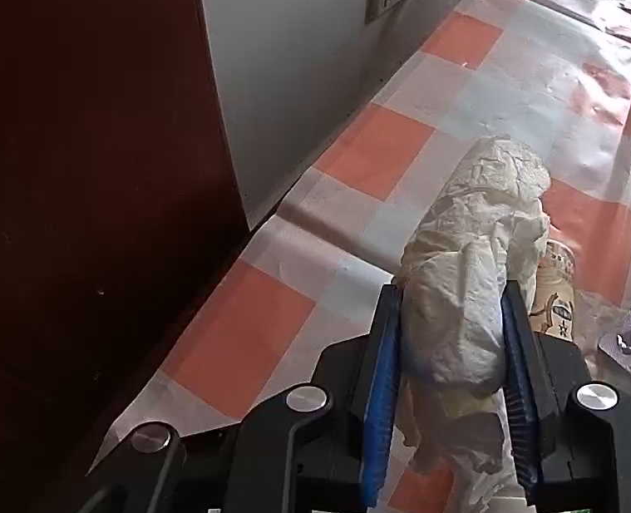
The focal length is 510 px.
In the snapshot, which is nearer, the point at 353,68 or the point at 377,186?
the point at 377,186

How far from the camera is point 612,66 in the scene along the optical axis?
274mm

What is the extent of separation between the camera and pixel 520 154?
0.130 m

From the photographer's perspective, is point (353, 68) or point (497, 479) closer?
point (497, 479)

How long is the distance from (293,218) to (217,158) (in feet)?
0.143

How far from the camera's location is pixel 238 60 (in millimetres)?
461

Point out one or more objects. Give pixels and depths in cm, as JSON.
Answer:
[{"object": "crumpled tissue", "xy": [470, 298], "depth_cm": 10.2}]

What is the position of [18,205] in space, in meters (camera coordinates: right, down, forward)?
(-0.089, -0.011, 0.132)

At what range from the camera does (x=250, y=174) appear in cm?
58.6

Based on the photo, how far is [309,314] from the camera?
19.6cm

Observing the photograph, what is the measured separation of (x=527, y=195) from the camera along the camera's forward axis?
0.396 ft

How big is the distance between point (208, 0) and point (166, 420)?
1.111 ft

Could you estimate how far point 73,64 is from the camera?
4.74 inches

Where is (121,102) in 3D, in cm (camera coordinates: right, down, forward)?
(-6.0, -4.3, 14.2)

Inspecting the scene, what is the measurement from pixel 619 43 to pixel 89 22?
334 millimetres

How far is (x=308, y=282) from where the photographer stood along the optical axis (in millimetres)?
203

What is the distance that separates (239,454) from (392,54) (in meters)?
0.747

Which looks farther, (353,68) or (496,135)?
(353,68)
